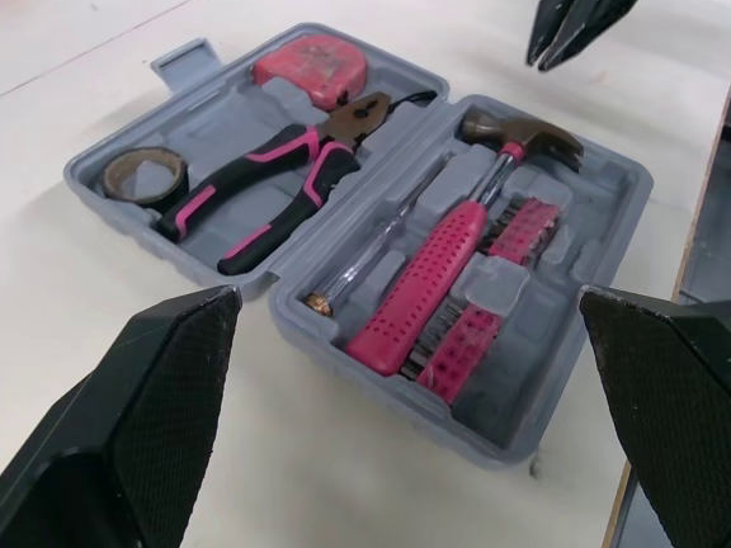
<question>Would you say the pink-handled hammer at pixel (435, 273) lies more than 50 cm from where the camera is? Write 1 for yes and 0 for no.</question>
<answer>0</answer>
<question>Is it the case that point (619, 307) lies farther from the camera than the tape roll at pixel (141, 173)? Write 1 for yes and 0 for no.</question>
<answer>0</answer>
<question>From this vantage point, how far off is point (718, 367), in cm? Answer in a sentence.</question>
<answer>The depth of point (718, 367) is 6.5 cm.</answer>
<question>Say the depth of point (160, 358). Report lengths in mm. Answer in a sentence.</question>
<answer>In this image, the depth of point (160, 358) is roughly 68 mm.</answer>
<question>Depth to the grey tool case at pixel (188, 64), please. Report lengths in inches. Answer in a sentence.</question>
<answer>The estimated depth of the grey tool case at pixel (188, 64) from the camera is 11.4 in.</answer>
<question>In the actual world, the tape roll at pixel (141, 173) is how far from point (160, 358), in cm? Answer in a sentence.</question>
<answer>A string stretched from the tape roll at pixel (141, 173) to point (160, 358) would measure 21.9 cm.</answer>
